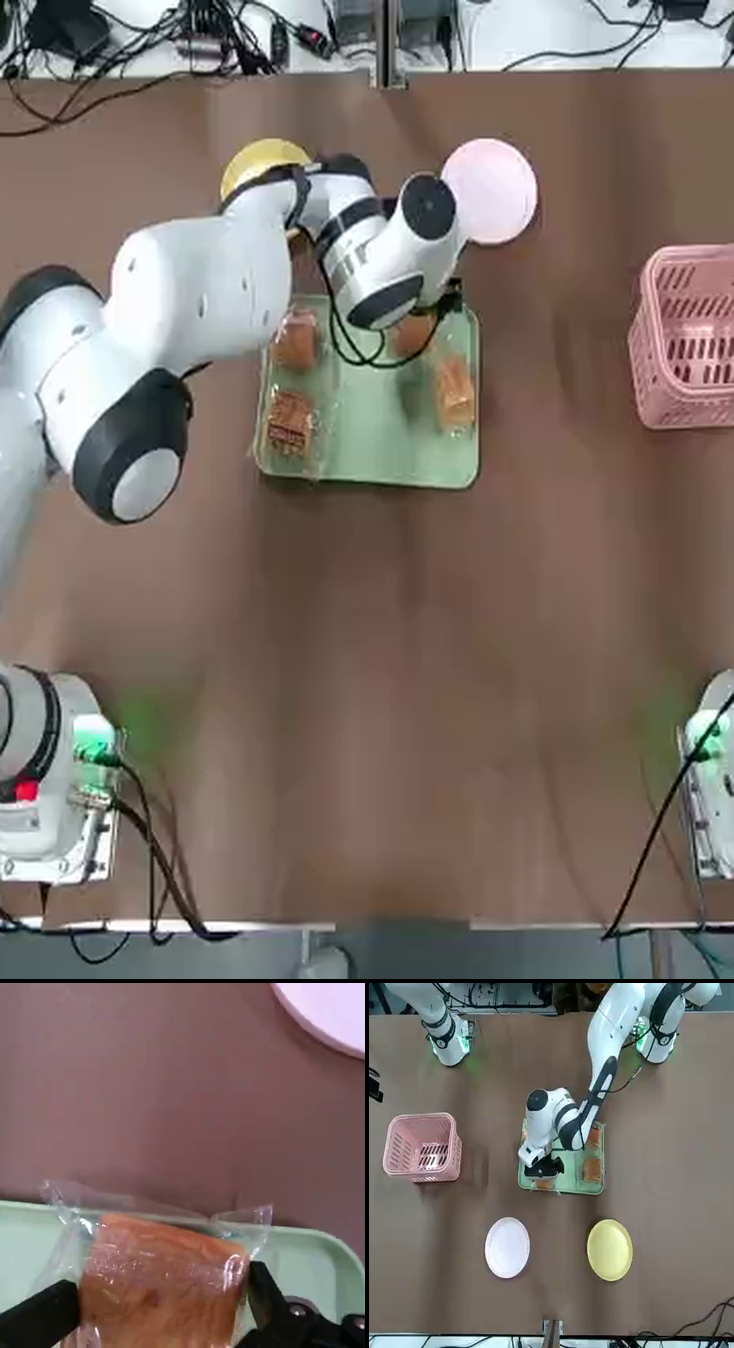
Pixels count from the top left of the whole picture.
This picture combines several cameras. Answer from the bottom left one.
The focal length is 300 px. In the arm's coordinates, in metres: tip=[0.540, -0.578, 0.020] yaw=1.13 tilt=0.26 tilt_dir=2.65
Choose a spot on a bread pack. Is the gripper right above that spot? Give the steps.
Bread pack: pixel (163, 1288)
Going straight down, the gripper lands at: (163, 1265)
Error right in the picture ≈ 0.002 m
Error up in the picture ≈ -0.004 m
Picture right, in the arm's axes = (cos(yaw), sin(yaw)) = (cos(1.13), sin(1.13)) = (0.427, 0.904)
Picture up, in the arm's axes = (-sin(yaw), cos(yaw)) = (-0.904, 0.427)
Move = error right × picture right + error up × picture up = 0.002 × (0.427, 0.904) + (-0.004) × (-0.904, 0.427) = (0.004, 0.000) m
Target = tip + move = (0.540, -0.578) + (0.004, 0.000) = (0.544, -0.578) m
Length of the move = √(0.004² + 0.000²) = 0.004 m
Lined up (within 0.02 m)? 0.004 < 0.02, so yes
